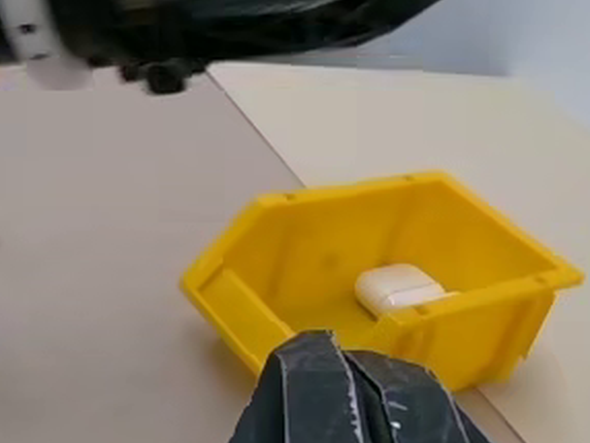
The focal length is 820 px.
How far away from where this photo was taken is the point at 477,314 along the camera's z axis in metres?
0.39

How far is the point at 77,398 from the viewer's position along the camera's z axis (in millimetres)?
359

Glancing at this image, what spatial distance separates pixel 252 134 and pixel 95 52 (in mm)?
426

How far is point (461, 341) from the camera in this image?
0.39m

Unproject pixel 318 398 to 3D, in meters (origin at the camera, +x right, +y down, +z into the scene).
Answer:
(0.002, 0.016, 0.071)

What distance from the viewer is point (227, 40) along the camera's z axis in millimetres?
226

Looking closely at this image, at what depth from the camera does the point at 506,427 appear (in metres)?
0.41

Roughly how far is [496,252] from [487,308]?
80mm

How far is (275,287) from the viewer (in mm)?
444

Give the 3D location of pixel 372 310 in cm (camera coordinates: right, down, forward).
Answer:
(4.4, 5.1, 46.5)

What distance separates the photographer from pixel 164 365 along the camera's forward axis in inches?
15.34

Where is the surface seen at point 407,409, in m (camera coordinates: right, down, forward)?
(0.010, 0.017, 0.072)

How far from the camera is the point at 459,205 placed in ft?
1.58

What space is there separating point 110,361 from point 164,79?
0.603ft

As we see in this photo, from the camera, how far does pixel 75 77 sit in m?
0.26
